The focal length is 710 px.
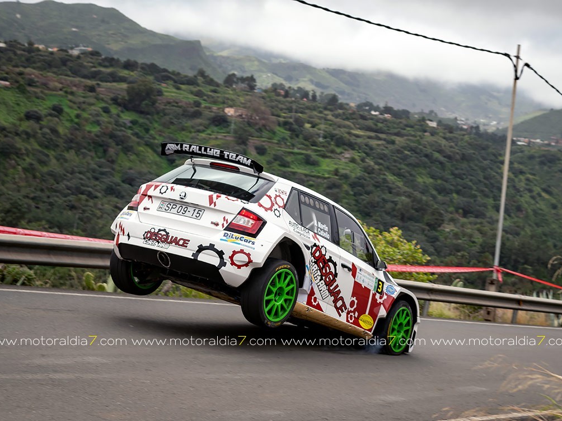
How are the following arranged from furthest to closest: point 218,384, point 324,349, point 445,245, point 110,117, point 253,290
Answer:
1. point 110,117
2. point 445,245
3. point 324,349
4. point 253,290
5. point 218,384

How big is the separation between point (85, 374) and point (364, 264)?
3.98 m

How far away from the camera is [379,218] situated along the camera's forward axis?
50.7 m

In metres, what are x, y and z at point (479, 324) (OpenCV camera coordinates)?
(4.20, 2.41, 15.00)

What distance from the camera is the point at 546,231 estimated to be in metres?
68.6

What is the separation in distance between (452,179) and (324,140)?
14.7 m

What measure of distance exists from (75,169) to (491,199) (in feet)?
137

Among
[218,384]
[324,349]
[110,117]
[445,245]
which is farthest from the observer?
[110,117]

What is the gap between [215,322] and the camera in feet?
28.9

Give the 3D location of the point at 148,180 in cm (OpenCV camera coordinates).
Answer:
(-933, -213, 5048)

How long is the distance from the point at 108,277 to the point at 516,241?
46.8 meters

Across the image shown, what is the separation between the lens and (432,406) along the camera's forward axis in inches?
249

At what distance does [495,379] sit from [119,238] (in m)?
4.56

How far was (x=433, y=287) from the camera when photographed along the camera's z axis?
571 inches

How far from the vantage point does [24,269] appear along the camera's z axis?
10189 millimetres

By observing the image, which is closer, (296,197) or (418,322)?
(296,197)

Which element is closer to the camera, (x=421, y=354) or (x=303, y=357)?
(x=303, y=357)

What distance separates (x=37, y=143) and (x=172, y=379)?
50.3 meters

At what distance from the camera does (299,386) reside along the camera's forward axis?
20.0 feet

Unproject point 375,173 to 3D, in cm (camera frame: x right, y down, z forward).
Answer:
(900, -358, 6798)

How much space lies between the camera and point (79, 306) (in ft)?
26.8

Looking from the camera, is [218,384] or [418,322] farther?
[418,322]

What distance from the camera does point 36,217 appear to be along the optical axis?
35.4m
